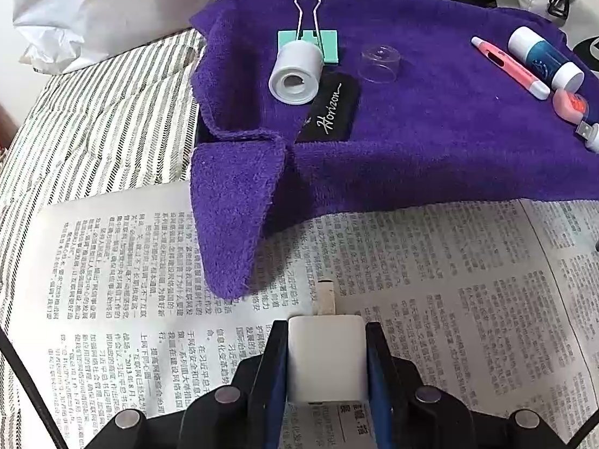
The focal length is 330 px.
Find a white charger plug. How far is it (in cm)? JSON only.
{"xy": [327, 359], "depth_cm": 9.9}
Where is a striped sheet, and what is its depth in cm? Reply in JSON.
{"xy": [115, 127], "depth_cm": 18.0}
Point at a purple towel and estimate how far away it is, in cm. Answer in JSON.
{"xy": [439, 143], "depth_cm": 12.9}
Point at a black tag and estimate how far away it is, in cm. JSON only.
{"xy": [333, 111], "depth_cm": 16.5}
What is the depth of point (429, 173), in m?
0.136
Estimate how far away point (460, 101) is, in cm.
19.8
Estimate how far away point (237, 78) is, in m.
0.171
